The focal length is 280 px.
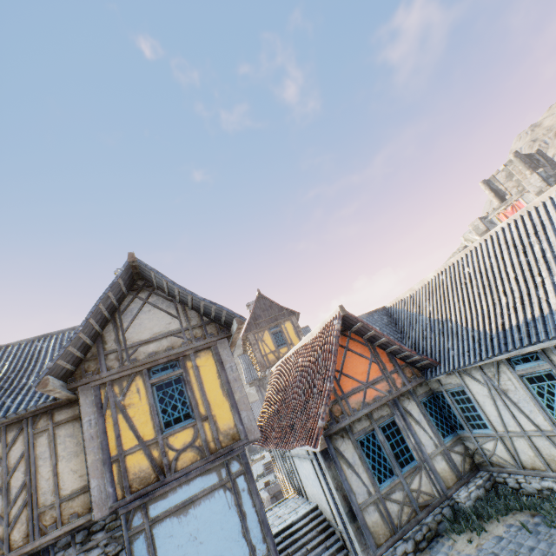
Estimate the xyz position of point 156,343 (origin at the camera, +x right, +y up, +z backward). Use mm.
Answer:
(-3603, -1950, -8266)

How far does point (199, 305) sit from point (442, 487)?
889 centimetres

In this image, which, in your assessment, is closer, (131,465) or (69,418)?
(131,465)

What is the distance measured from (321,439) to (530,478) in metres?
5.71

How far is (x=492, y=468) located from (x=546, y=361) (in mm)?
4066

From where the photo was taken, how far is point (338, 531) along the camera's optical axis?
25.0ft

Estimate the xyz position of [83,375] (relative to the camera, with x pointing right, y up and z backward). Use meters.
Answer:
(-5.18, -2.61, -7.41)

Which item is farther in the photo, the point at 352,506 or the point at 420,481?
the point at 420,481

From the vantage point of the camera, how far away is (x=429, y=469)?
8234 mm

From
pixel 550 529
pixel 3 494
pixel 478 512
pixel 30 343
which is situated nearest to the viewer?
pixel 550 529

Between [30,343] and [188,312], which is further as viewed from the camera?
[30,343]

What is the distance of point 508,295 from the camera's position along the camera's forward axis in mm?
7324

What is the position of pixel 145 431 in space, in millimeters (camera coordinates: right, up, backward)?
(-3425, -3964, -7188)

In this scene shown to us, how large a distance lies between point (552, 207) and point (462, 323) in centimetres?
373

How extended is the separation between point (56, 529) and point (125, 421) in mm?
2611

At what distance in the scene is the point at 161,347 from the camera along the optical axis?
823 cm

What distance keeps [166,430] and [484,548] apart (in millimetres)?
7960

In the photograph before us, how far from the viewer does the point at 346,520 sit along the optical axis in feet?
23.6

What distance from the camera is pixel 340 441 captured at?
8000mm

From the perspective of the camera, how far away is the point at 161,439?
715 centimetres

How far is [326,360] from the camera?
331 inches

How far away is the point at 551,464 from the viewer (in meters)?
6.81

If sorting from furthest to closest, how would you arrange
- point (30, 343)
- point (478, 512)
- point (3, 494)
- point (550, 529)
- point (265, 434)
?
1. point (265, 434)
2. point (30, 343)
3. point (478, 512)
4. point (3, 494)
5. point (550, 529)
